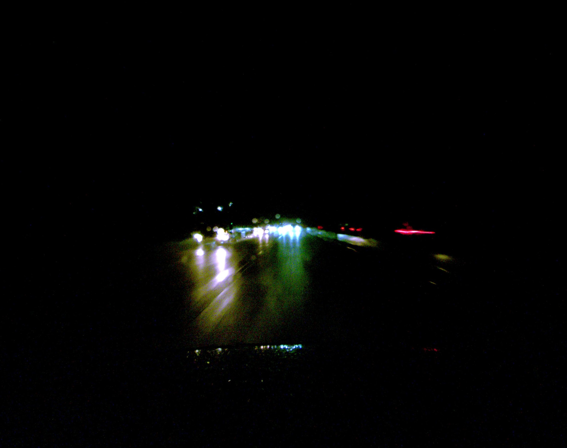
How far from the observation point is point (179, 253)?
15.6 metres

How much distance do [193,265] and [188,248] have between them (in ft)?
31.1

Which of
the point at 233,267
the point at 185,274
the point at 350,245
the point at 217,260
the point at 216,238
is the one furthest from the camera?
the point at 216,238

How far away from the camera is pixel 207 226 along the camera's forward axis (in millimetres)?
20865

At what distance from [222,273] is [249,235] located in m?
24.4

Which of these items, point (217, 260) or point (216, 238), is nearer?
point (217, 260)

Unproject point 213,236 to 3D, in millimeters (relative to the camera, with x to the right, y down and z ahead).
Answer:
(-6309, 1098, 20836)

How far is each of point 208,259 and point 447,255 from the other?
34.0 feet

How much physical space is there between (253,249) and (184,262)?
5.98 meters

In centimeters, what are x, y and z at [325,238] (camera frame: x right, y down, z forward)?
(444, 156, 2399)

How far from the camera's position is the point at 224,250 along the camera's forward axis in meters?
16.3

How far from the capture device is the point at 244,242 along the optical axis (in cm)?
2393

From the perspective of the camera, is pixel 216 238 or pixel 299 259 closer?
pixel 299 259

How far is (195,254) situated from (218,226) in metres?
6.50

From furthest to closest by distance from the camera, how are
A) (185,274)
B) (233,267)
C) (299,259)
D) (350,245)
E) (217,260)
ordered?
(350,245) → (217,260) → (299,259) → (233,267) → (185,274)

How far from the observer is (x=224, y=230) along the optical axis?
2108 centimetres

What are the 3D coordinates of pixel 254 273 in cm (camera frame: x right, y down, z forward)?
(-100, 176, 811)

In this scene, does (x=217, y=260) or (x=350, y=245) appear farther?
(x=350, y=245)

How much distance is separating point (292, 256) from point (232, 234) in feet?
44.0

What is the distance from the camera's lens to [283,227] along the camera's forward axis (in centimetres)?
7961

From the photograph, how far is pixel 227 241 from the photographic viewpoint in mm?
22085

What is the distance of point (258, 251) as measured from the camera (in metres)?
14.8

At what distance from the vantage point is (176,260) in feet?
40.4
